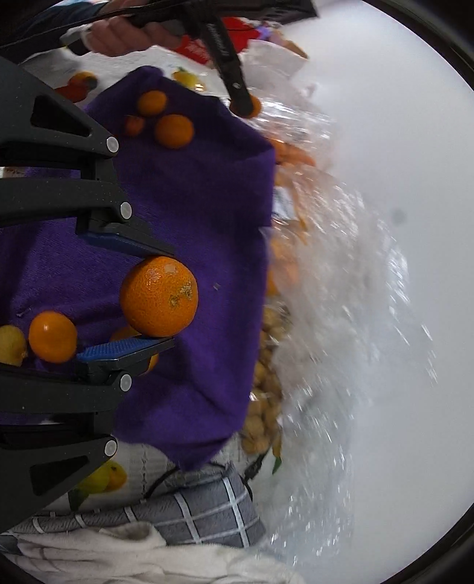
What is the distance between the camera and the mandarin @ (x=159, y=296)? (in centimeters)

9.6 centimetres

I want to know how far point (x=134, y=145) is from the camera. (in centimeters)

16.4 centimetres

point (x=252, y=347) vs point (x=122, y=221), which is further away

point (x=252, y=347)

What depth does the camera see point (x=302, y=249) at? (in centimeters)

22.0 centimetres

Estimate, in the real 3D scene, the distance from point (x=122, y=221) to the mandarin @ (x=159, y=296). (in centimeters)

3.7 centimetres

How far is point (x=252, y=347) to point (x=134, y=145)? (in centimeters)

21.2 centimetres

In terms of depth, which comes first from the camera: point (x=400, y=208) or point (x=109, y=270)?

point (x=109, y=270)

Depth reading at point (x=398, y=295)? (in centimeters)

15.9 centimetres

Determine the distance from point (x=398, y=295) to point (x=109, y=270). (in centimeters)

24.0 centimetres

